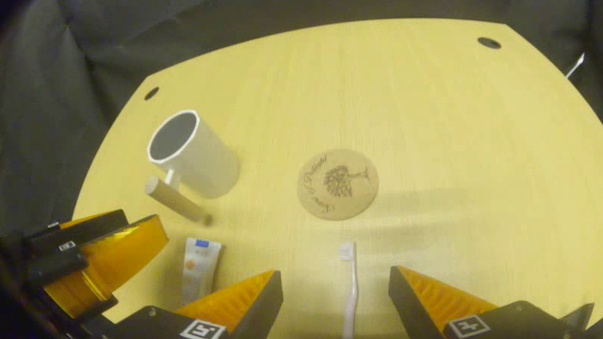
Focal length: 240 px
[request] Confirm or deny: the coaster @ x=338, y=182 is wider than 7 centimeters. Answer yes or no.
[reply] Yes.
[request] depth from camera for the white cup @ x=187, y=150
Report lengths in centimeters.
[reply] 21
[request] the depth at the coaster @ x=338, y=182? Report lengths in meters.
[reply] 0.28
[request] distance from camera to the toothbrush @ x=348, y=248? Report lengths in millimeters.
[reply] 230
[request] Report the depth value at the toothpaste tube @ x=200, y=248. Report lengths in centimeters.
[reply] 22
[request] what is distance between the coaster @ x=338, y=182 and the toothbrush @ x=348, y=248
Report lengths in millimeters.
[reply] 88
